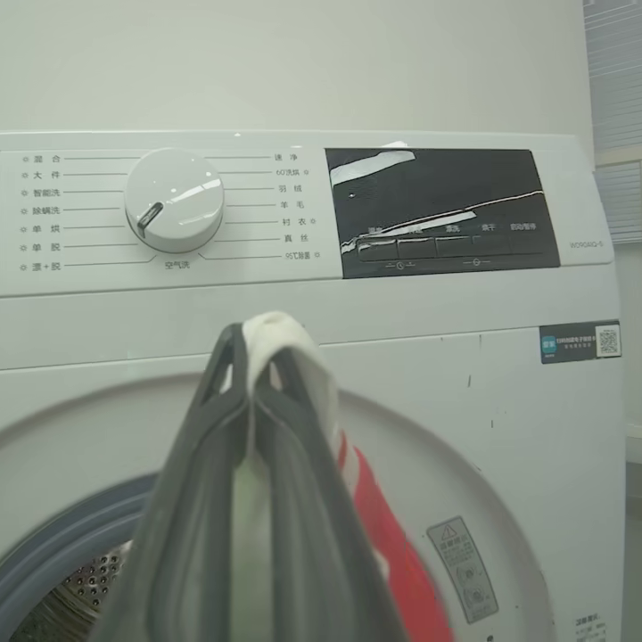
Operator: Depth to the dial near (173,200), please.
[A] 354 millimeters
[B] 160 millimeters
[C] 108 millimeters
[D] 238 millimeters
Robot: D
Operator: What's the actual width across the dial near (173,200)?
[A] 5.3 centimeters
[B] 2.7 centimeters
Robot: A
